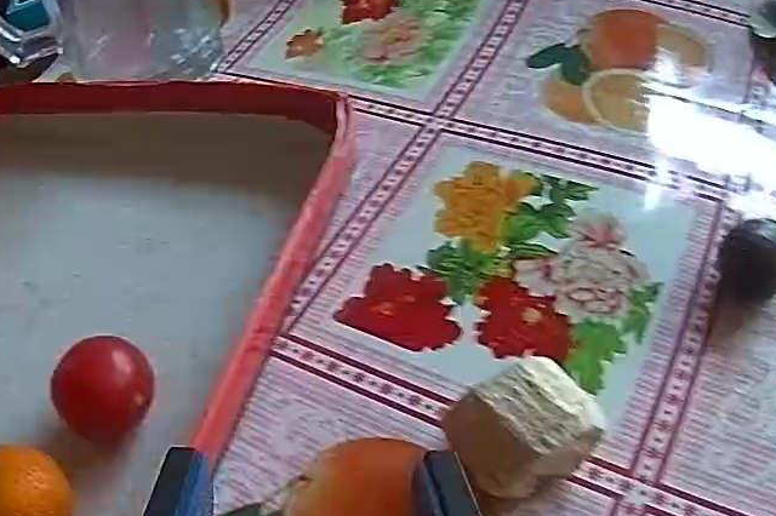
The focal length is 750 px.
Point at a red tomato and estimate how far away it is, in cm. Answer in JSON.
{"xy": [101, 382], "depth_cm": 21.1}
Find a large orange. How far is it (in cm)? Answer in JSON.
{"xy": [349, 506], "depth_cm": 19.7}
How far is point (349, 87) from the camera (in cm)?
33.2
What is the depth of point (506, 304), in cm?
23.3
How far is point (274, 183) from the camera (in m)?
0.288
